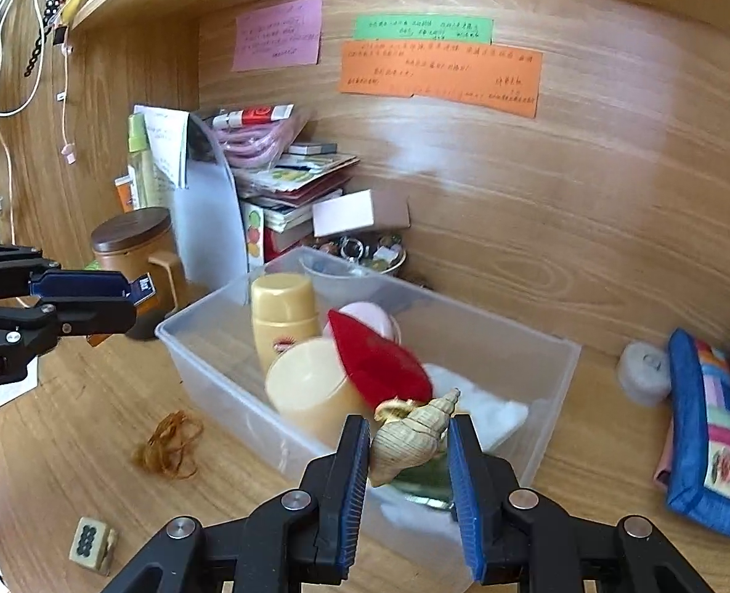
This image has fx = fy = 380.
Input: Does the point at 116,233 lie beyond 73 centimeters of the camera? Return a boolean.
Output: False
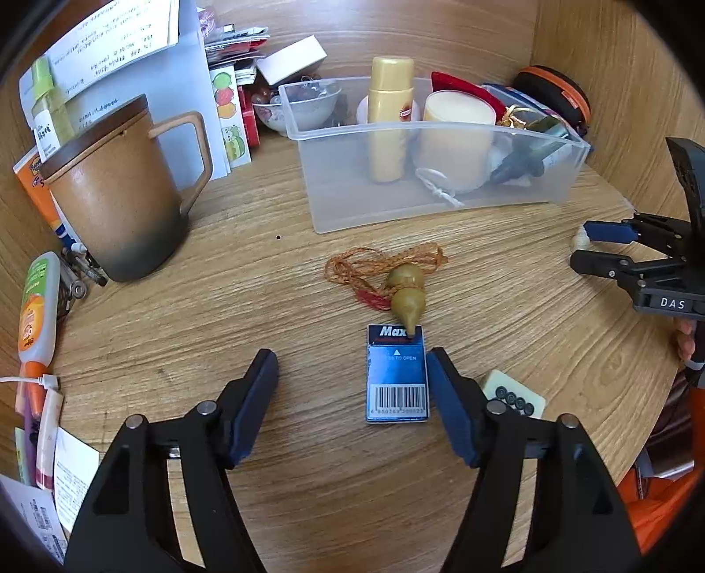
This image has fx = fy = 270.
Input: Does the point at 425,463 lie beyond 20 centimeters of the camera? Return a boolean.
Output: False
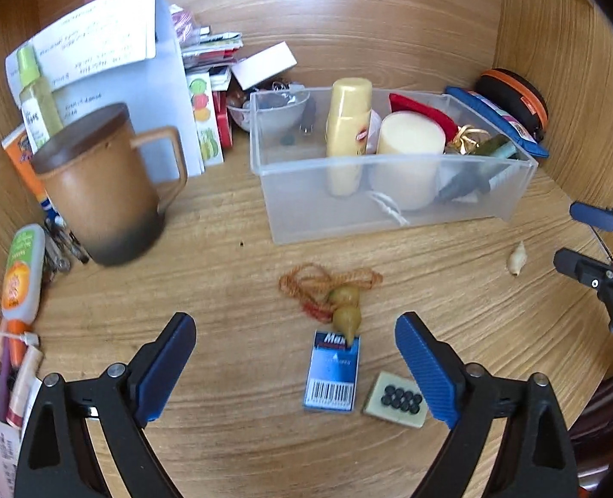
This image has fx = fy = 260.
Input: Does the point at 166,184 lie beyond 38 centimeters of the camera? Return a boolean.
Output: False
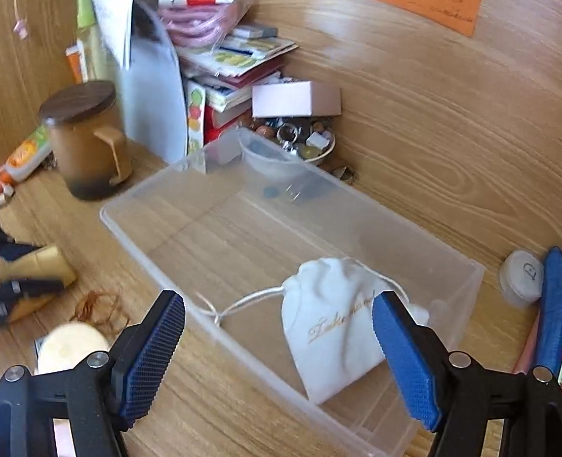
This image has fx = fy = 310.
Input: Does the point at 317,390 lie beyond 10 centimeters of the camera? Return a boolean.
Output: True
